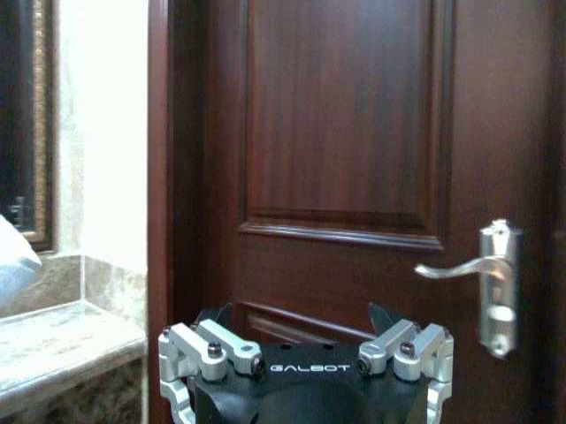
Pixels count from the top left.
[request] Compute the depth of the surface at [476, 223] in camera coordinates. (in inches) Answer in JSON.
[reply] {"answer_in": 16.5}
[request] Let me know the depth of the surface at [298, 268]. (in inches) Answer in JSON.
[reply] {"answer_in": 23.3}
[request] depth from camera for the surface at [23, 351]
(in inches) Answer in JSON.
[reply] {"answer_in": 24.5}
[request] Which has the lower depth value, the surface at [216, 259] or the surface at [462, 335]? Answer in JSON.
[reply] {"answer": "surface at [462, 335]"}
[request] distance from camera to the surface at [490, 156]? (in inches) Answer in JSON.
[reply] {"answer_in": 16.1}
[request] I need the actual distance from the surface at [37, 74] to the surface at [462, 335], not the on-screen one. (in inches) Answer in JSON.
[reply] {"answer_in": 43.5}
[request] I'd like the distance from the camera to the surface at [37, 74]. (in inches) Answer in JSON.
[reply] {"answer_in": 31.5}
